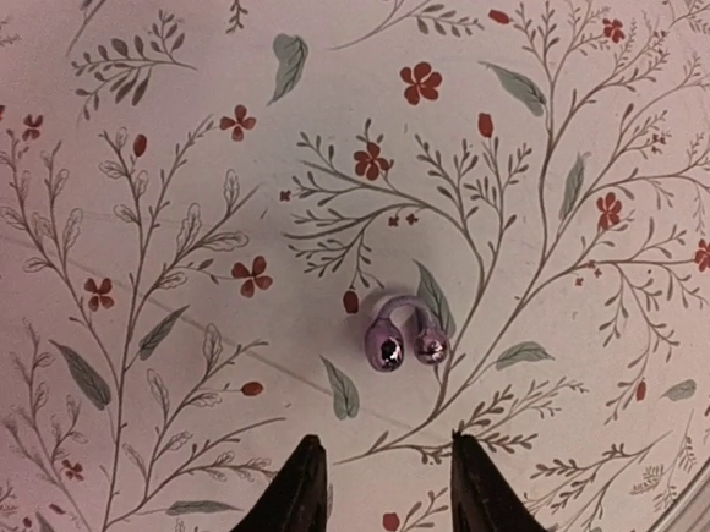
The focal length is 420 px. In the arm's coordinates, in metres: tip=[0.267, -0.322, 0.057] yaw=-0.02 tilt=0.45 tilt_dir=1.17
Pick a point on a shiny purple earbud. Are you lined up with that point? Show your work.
Shiny purple earbud: pixel (384, 350)
Spot straight below the gripper: (363, 377)
Gap right in the picture ≈ 0.007 m
Gap up in the picture ≈ 0.012 m
Picture right, in the arm's axes = (cos(yaw), sin(yaw)) = (cos(-0.02), sin(-0.02)) = (1.000, -0.020)
Picture up, in the arm's axes = (-sin(yaw), cos(yaw)) = (0.020, 1.000)
Move = gap right · picture right + gap up · picture up = 0.007 · (1.000, -0.020) + 0.012 · (0.020, 1.000) = (0.007, 0.012) m
Target = tip + move = (0.267, -0.322) + (0.007, 0.012) = (0.274, -0.310) m
Length of the move = √(0.007² + 0.012²) = 0.014 m
Lined up (within 0.02 m)? 0.014 < 0.02, so yes
